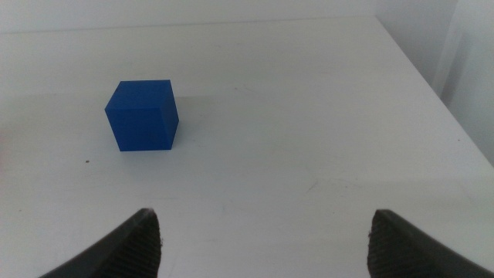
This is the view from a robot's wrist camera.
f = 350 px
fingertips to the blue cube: 234 mm
